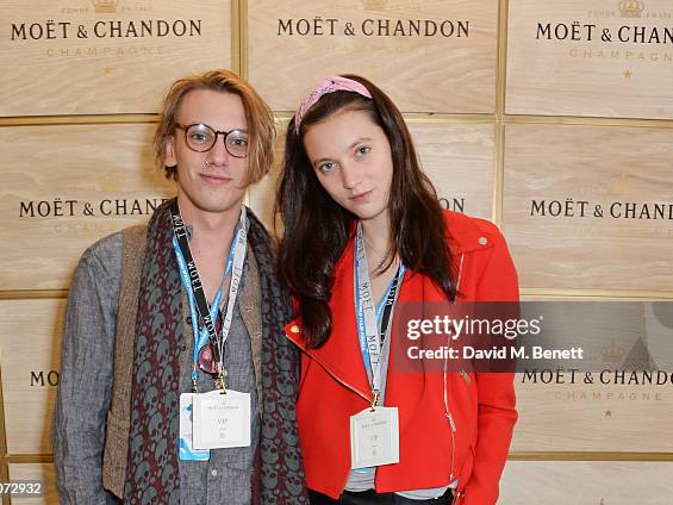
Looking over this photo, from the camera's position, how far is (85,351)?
4.84 ft

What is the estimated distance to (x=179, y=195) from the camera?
167cm

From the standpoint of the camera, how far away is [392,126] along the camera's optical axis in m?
1.58

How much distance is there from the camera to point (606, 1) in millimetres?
2423

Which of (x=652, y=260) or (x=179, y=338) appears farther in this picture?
(x=652, y=260)

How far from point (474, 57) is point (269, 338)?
58.1 inches

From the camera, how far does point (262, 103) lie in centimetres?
163

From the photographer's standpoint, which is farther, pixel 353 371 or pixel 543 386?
pixel 543 386

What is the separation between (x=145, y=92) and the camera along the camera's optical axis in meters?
2.41

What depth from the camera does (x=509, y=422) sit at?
1.55m

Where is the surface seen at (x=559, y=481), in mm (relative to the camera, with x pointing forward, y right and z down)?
(2485, 915, 942)

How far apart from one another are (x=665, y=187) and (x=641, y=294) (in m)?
0.45

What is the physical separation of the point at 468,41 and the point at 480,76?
0.48 ft

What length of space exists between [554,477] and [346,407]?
138 cm

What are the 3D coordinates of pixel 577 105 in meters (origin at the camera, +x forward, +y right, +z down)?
(2.44, 0.97, -0.59)

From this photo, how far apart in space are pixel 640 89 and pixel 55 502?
9.75 feet

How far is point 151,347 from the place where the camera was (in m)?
1.49

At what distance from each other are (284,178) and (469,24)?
3.76ft

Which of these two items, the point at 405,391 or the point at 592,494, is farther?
the point at 592,494

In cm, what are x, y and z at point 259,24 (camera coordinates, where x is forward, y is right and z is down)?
(236, -31, -90)

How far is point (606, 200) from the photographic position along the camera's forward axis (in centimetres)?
247
